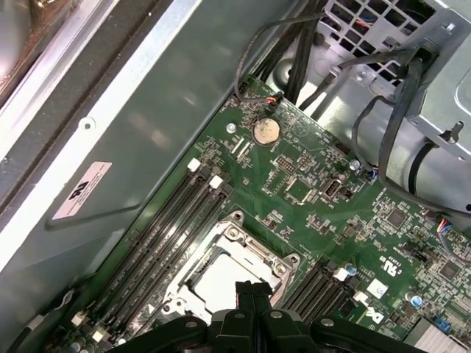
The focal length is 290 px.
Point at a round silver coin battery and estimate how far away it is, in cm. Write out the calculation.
Pixel: (266, 130)
Edges: (253, 131), (279, 131)
Apparent size = 279 - 253 = 26 px
True size ≈ 2.0 cm
Distance from the camera = focal length × true size / apparent size = 290 × 2.0 / 26 = 22.3 cm
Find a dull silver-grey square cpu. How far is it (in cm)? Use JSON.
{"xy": [219, 284], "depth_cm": 22.4}
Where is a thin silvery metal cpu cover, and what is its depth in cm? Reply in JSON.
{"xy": [251, 246], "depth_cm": 22.5}
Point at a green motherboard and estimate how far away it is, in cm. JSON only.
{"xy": [310, 220], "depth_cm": 23.0}
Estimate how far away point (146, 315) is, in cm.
23.4
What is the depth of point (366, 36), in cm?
20.4
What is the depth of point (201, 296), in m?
0.225
